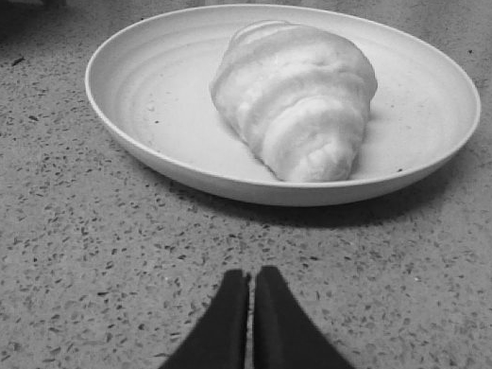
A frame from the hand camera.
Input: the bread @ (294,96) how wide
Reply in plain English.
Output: The width of the bread @ (294,96) is 7.7cm.
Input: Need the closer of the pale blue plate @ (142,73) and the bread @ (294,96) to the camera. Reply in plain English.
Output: In the depth comparison of the pale blue plate @ (142,73) and the bread @ (294,96), the closer one is the bread.
